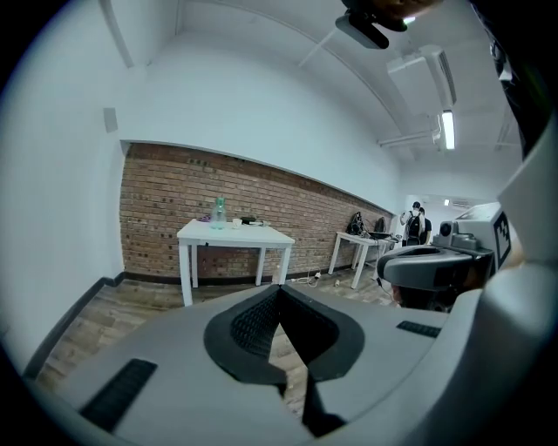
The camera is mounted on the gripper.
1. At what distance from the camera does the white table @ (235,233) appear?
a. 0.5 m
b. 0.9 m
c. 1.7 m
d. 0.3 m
b
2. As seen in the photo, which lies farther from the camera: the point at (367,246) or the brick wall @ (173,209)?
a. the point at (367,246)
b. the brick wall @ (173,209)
a
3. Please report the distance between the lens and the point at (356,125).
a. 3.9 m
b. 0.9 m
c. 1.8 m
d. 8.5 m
c
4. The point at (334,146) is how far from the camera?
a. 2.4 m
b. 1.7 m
b
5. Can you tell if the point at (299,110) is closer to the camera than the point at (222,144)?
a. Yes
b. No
b
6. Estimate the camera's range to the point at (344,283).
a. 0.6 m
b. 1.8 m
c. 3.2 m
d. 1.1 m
b
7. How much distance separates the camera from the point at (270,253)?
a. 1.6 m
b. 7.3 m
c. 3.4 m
a
